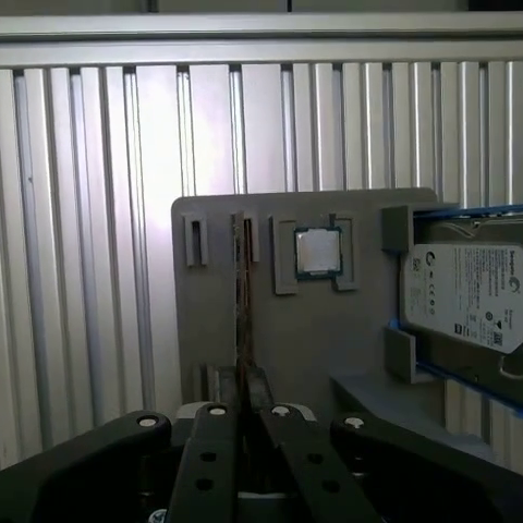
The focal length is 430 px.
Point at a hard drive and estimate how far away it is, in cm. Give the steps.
Pixel: (476, 269)
Edges: (477, 213), (477, 386)
Apparent size = 386 − 213 = 173 px
Real size ≈ 10.0 cm
Distance = focal length × real size / apparent size = 430 × 10.0 / 173 = 24.9 cm
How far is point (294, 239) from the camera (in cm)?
31.0
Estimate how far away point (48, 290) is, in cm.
31.6
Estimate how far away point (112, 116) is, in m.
0.311
